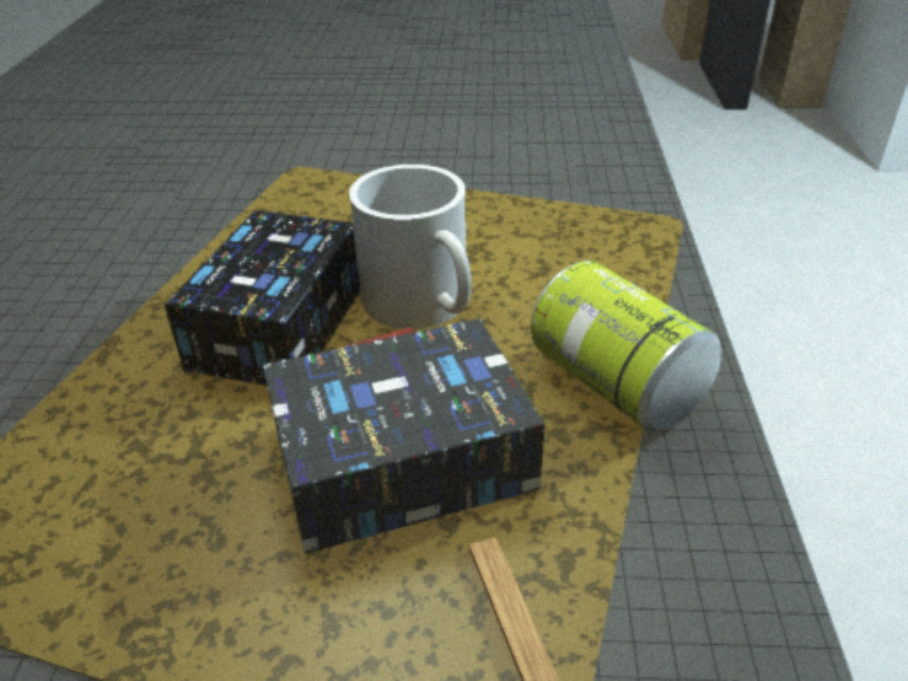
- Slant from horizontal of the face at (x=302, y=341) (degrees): 90°
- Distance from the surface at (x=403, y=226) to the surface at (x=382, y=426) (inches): 6.6 inches
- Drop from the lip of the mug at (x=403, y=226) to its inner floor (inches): 3.5 inches
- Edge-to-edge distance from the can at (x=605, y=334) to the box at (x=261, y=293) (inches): 5.9 inches
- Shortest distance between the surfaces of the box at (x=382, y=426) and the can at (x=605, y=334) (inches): 1.5 inches
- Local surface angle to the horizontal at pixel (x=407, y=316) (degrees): 90°
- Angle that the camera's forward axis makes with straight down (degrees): 52°
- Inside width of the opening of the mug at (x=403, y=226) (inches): 3.0 inches
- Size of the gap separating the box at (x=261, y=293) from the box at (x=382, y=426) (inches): 1.3 inches
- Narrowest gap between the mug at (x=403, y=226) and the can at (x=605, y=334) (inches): 1.9 inches
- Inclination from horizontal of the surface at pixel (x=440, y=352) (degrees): 0°
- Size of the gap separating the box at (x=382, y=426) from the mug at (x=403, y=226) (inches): 1.6 inches
